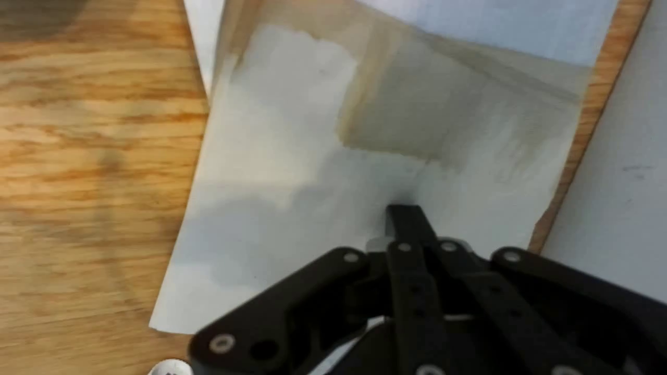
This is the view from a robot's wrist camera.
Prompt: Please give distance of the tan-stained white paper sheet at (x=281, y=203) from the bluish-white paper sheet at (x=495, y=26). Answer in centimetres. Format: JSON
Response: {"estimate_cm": 10.6}

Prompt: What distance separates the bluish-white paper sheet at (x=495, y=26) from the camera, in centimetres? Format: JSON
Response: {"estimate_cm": 14.0}

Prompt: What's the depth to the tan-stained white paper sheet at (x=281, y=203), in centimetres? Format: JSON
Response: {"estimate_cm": 15.7}

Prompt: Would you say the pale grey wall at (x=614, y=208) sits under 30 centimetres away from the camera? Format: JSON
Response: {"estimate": true}

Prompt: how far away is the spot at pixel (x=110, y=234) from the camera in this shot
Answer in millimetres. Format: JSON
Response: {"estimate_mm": 148}

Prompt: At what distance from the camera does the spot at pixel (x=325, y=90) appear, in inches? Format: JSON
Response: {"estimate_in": 5.4}

